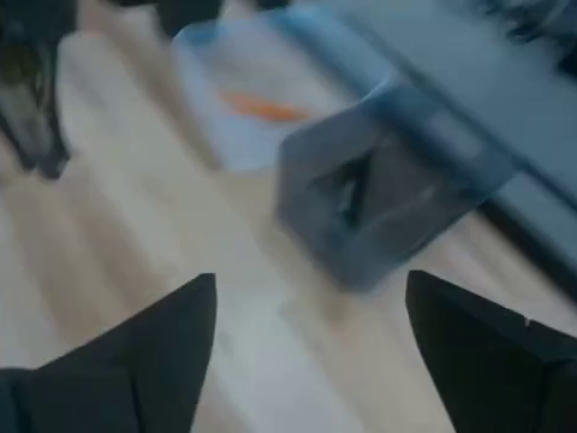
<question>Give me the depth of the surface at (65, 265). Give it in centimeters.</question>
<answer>31.3 cm, roughly.</answer>
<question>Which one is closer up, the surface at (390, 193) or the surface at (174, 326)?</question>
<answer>The surface at (174, 326) is nearer the lens.</answer>
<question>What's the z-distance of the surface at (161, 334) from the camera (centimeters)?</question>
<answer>Around 6.8 cm.</answer>
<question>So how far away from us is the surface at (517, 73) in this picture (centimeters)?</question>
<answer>Somewhere near 225.1 cm.</answer>
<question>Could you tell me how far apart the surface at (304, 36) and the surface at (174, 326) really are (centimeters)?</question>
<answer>Approximately 52.1 cm.</answer>
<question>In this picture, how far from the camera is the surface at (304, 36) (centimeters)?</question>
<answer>It's roughly 52.2 cm from the lens.</answer>
